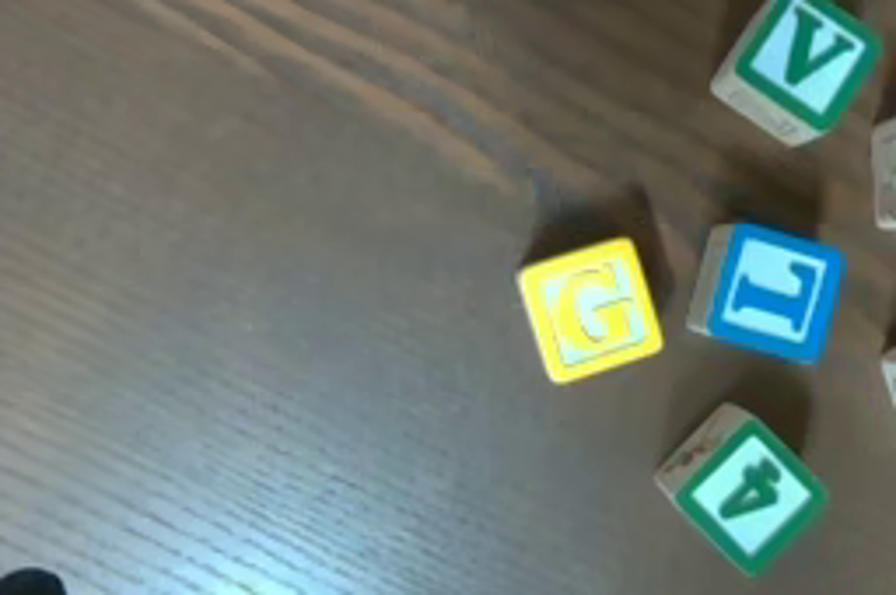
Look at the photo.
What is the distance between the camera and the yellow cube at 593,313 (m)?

0.285

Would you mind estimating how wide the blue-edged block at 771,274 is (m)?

0.035

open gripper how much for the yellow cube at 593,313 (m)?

0.031

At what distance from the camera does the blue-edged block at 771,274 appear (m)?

0.289

